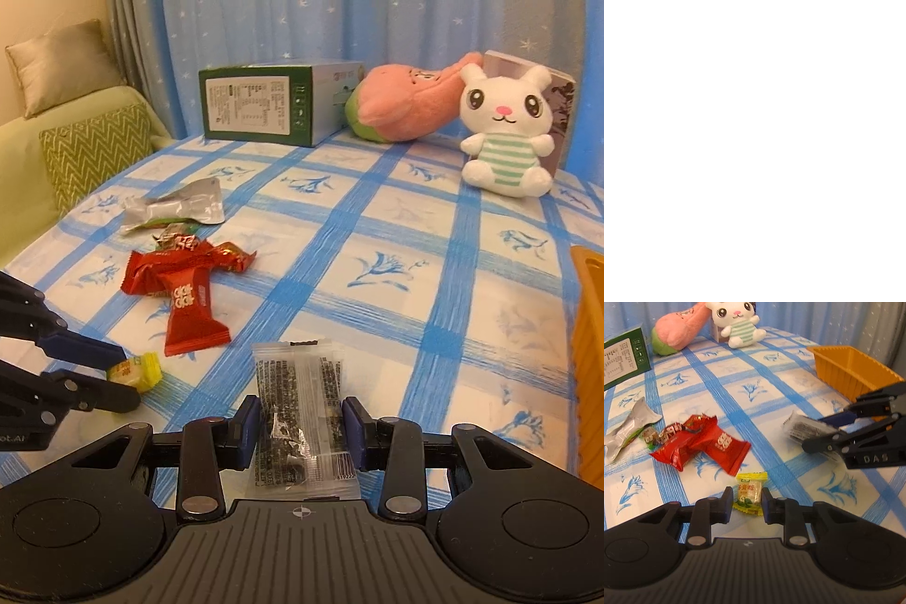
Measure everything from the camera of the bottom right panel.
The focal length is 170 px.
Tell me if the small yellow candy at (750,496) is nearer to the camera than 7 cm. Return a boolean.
False
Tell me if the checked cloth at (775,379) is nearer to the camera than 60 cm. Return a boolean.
True
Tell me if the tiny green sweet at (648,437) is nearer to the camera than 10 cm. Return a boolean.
False
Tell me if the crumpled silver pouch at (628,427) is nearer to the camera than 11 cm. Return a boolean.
False
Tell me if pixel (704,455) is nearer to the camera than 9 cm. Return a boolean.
False
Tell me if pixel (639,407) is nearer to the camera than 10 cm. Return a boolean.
False
